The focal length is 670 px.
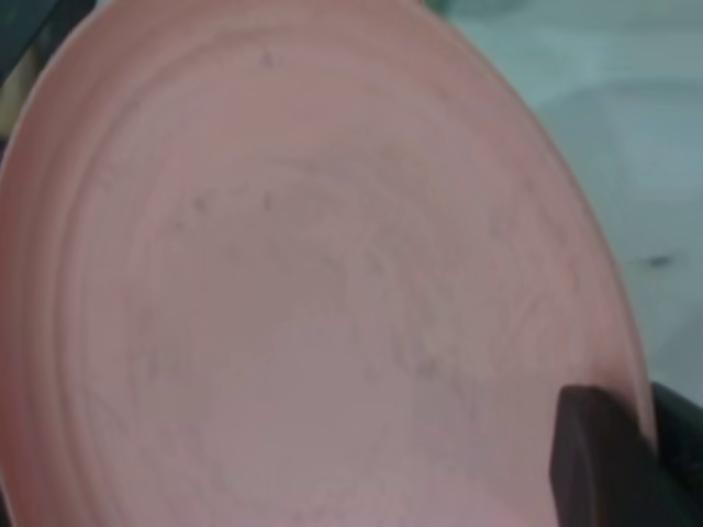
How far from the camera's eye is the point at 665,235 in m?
0.230

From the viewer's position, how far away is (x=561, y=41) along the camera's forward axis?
26.5 centimetres

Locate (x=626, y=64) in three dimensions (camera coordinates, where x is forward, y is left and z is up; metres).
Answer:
(0.244, -0.101, 0.074)

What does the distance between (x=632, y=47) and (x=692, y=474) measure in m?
0.181

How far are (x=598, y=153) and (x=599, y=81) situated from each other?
0.027 meters

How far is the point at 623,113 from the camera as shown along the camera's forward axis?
0.799ft

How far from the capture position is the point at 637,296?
9.32 inches

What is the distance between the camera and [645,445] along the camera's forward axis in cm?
10.2

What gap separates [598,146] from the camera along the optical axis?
0.824 ft

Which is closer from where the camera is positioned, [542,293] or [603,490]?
[603,490]

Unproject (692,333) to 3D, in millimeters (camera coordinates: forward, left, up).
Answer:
(222, -114, -21)

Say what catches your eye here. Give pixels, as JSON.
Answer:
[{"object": "plate", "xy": [309, 286]}]

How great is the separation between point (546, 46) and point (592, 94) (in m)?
0.032

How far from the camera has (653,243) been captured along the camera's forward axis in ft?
0.764

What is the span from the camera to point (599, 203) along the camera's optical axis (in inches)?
9.83

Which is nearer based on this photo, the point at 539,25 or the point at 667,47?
the point at 667,47

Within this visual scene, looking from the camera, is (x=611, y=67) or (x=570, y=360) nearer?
(x=570, y=360)
